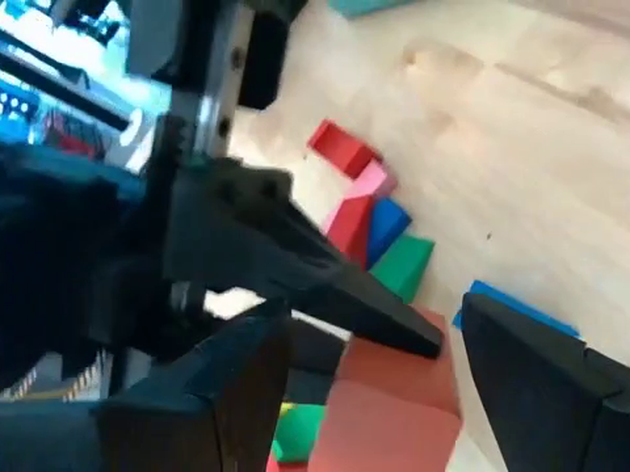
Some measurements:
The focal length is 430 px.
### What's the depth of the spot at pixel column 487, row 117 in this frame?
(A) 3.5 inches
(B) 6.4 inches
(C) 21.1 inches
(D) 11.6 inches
(D) 11.6 inches

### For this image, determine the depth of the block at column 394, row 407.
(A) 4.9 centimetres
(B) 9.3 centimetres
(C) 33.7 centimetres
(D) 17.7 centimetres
(B) 9.3 centimetres

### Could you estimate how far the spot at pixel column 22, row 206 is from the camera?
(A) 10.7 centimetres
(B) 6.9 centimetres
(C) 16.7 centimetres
(A) 10.7 centimetres

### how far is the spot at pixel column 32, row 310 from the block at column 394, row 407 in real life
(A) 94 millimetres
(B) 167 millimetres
(A) 94 millimetres

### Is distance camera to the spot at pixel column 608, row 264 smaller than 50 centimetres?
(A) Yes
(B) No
(A) Yes

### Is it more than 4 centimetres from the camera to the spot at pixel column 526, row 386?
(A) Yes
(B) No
(A) Yes

